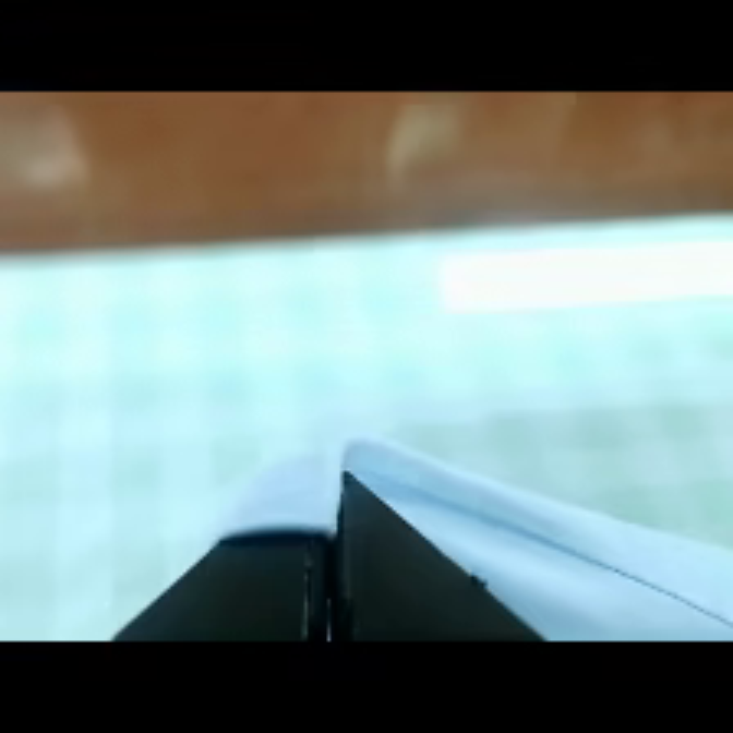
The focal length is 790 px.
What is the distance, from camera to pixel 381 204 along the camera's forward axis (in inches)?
28.67

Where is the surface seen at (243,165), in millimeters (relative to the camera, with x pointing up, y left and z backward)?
(182, 83, -669)

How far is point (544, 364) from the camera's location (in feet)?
2.287

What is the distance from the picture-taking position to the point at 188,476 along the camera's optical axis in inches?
24.03

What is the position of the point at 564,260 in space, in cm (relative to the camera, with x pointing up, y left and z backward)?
(11.5, -21.5, -75.9)

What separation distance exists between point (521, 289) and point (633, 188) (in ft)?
0.484

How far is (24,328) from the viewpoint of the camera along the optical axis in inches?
26.30

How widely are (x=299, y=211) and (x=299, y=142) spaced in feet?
0.263

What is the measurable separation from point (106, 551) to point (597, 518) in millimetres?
370

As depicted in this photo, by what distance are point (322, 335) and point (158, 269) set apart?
0.163 metres

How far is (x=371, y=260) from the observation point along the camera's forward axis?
2.439 ft

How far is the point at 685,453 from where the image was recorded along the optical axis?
659 millimetres

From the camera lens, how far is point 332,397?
2.170ft

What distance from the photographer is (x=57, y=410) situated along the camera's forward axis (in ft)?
2.070

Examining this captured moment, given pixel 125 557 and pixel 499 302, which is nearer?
pixel 125 557

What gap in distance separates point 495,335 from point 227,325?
24.0 cm

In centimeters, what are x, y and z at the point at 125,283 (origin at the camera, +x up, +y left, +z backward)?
(8.6, 19.3, -70.4)

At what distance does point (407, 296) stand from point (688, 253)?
289mm

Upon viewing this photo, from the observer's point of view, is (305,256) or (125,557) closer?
(125,557)

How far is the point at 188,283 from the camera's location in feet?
2.335

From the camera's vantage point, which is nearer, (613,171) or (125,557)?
(125,557)
